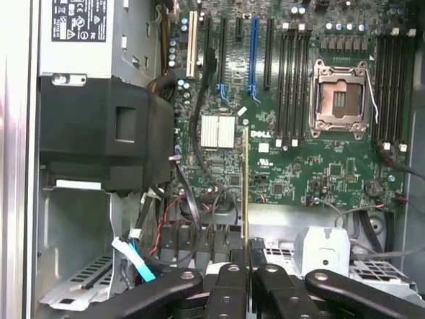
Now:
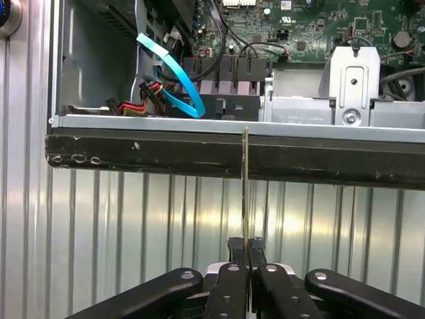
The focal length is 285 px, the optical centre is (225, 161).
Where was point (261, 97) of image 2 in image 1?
hidden
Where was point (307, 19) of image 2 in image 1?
[284, 162]
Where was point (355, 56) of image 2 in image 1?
[327, 238]
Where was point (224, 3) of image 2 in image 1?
[202, 144]
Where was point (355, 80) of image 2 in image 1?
[326, 261]
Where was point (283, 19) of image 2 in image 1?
[260, 161]
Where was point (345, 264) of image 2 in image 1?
out of view
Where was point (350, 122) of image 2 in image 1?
hidden
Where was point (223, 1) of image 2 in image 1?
[202, 142]
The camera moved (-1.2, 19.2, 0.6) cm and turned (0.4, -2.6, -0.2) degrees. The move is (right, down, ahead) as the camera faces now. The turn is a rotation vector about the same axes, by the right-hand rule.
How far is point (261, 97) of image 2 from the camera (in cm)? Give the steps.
In image 1: hidden, so can't triangulate
Estimated depth: about 30.2 cm
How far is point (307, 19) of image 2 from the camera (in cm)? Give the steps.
In image 1: (284, 162)
Lens distortion: small
Without the rotation = (284, 162) rotated by (-0.4, 2.6, 0.2) degrees = (298, 164)
Parallax in y = 164 - 19 = 145 px
Pixels from centre = 164 - 161 = 3 px
Depth = (focal length * move down - pixels from centre * move ahead) / parallax = (285 * 19.2 - 3 * 0.6) / 145 = (5472 - 1.8) / 145 = 5470.2 / 145 = 37.7 cm
